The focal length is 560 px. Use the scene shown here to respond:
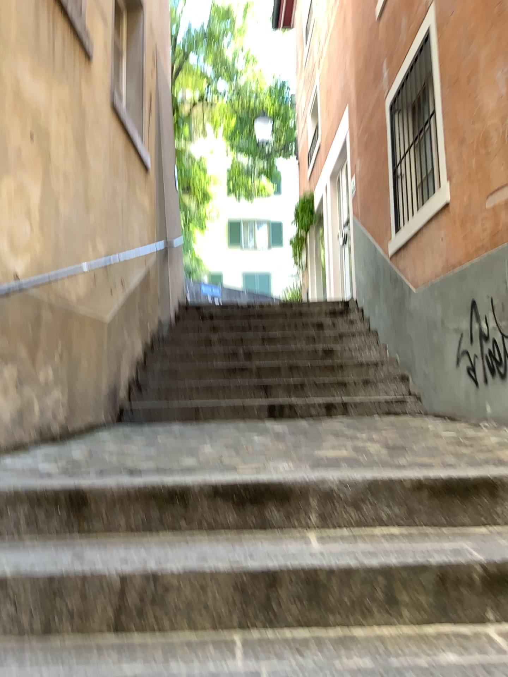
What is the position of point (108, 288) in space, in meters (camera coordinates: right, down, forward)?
(-1.09, -0.36, 4.22)

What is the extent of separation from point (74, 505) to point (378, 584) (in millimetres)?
911

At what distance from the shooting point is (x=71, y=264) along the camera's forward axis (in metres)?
3.39

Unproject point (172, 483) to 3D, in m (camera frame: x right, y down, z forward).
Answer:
(-0.25, 0.45, 1.71)

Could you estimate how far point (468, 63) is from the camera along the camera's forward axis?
335 centimetres

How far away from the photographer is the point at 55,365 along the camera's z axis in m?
3.04

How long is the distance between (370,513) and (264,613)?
47 cm

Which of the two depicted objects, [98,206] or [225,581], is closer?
[225,581]

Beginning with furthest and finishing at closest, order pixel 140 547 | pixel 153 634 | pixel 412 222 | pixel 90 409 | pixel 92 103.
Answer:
pixel 412 222, pixel 92 103, pixel 90 409, pixel 140 547, pixel 153 634

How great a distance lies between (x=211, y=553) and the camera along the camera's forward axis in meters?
1.50

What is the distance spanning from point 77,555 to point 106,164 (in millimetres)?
3536

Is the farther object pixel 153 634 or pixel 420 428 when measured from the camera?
pixel 420 428

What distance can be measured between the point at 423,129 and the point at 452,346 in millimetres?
1922

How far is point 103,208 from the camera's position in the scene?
4250 millimetres

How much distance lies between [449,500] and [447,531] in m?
0.14

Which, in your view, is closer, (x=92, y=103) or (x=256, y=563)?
(x=256, y=563)

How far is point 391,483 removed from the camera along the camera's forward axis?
1.71 m

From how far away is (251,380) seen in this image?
190 inches

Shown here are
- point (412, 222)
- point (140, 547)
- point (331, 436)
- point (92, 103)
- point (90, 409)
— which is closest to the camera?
point (140, 547)

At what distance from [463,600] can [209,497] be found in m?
0.74

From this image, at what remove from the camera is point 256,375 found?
495cm

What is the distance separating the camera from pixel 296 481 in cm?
172

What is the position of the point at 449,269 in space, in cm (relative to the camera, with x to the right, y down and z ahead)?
(126, -43, 366)
